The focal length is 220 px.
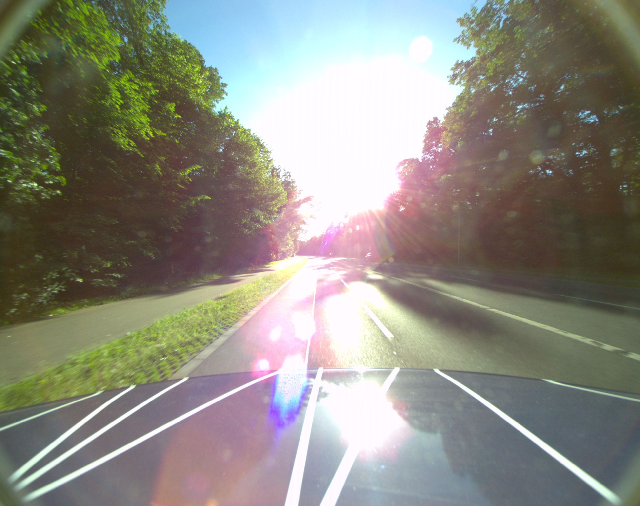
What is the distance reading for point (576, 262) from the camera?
13.6 m

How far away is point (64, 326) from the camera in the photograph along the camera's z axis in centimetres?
547

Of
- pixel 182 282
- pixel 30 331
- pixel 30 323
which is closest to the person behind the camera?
pixel 30 331

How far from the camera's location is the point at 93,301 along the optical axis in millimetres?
7962

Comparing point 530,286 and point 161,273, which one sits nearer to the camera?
point 530,286

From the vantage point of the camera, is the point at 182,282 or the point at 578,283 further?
the point at 182,282

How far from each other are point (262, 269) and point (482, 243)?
78.5ft

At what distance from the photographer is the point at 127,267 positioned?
886 centimetres

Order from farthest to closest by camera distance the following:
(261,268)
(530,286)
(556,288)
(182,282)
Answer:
(261,268)
(182,282)
(530,286)
(556,288)

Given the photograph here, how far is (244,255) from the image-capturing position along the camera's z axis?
82.2 ft

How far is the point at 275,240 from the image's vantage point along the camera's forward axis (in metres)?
31.4

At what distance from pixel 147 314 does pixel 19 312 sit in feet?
8.22

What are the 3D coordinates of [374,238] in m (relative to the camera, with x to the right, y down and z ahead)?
(14.06, -4.61, 59.36)

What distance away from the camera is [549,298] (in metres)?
6.97

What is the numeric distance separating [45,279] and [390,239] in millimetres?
60386

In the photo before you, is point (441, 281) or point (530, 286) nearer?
point (530, 286)

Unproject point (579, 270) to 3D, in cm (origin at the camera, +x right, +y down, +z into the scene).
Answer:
(1556, 88, 1354)

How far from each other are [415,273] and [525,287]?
23.4 feet

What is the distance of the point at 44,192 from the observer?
6.24 m

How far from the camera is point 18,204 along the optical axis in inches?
198

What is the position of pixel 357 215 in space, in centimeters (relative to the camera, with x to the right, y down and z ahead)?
(1270, -1394, 7912)

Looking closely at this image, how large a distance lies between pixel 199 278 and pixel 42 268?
860 cm

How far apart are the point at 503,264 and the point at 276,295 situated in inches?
831
